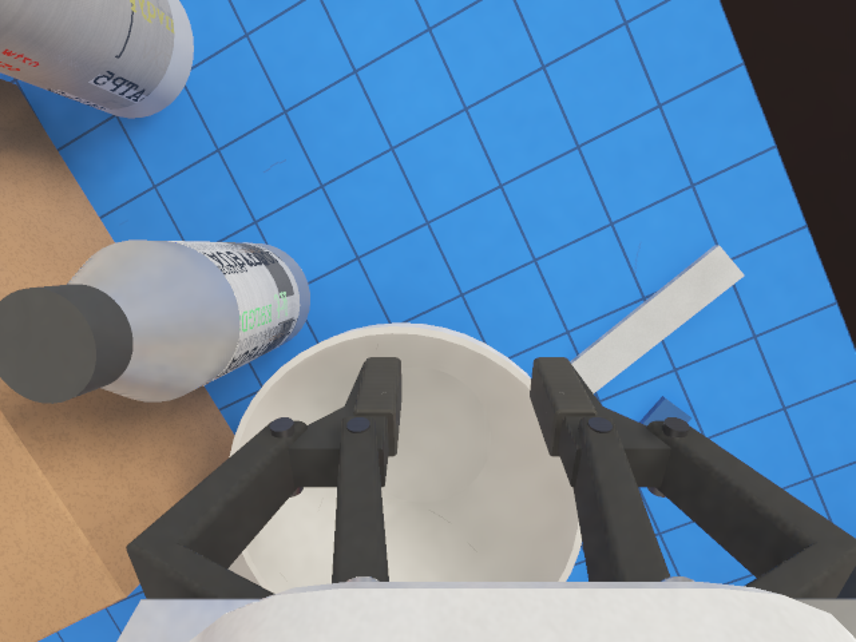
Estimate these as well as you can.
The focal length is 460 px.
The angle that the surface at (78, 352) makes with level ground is 0 deg.
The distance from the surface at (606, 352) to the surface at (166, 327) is 18.5 cm.
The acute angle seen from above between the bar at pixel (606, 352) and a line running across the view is 42 deg.
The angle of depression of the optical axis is 80 deg.
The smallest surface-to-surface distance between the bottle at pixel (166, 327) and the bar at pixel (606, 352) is 13.1 cm.
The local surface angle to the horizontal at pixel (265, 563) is 88 deg.
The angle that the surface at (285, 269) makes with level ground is 90 deg.
